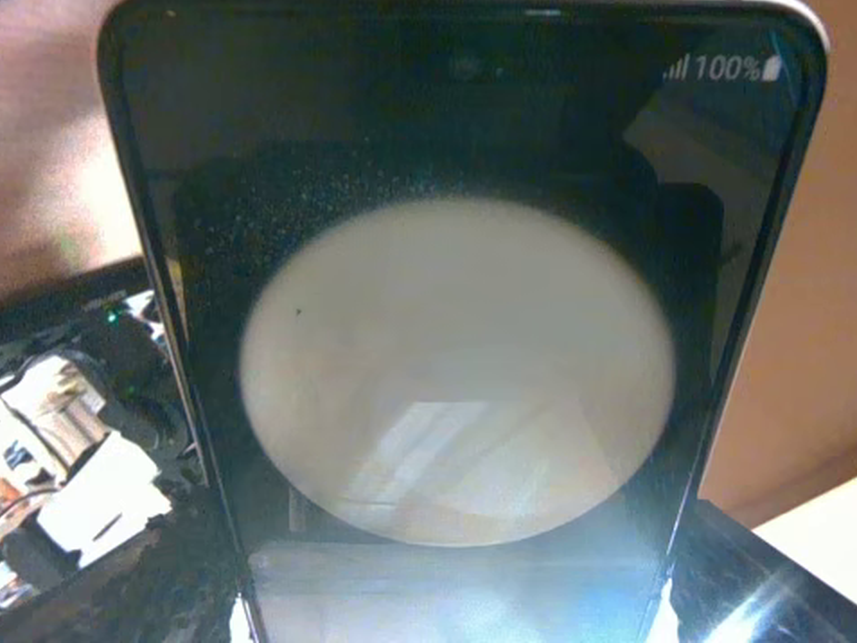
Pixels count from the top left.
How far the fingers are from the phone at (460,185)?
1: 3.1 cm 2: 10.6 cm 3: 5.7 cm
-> 3
